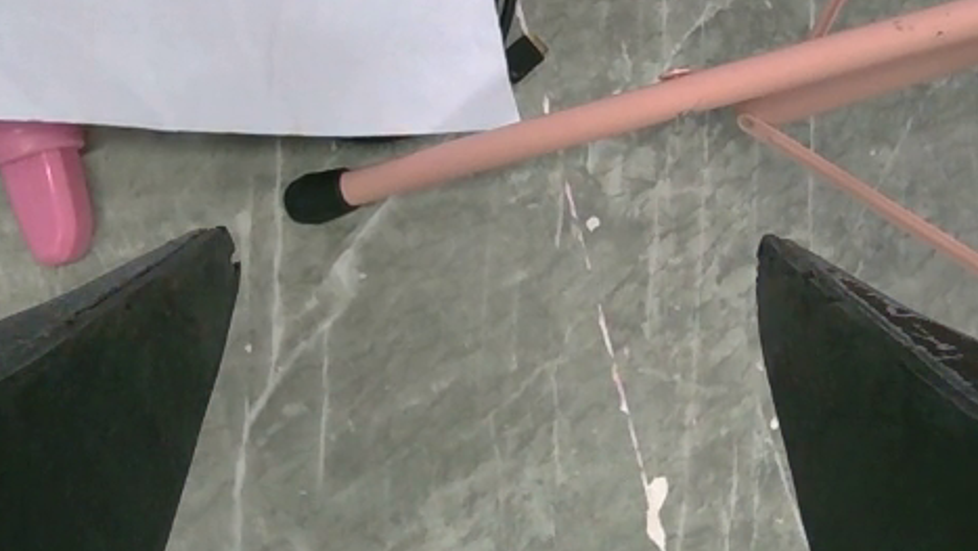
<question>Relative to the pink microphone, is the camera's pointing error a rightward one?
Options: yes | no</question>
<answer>yes</answer>
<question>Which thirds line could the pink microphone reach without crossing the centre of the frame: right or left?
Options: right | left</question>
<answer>left</answer>
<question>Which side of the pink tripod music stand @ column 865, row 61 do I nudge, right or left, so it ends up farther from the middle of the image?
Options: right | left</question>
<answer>left</answer>
